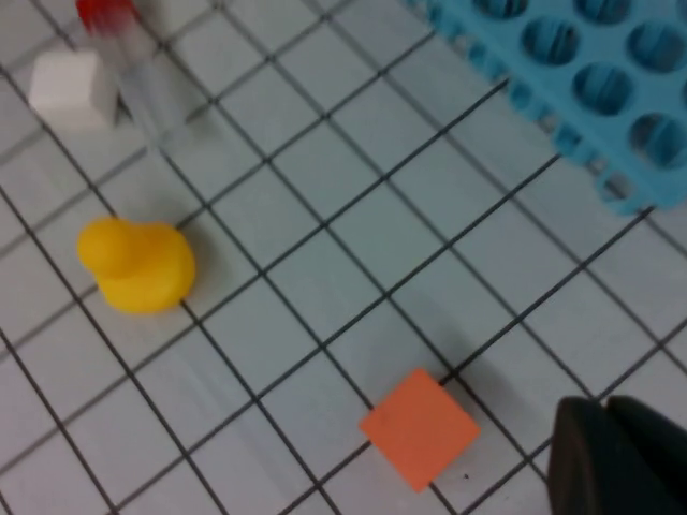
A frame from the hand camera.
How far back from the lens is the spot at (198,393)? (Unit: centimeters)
31.8 centimeters.
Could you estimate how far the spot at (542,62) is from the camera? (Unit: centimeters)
34.0 centimeters.
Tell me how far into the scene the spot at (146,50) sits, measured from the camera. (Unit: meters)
0.379 meters.
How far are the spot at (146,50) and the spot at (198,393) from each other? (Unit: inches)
7.9 inches.
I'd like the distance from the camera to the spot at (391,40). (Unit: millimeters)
372 millimeters.
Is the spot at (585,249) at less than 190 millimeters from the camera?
No.
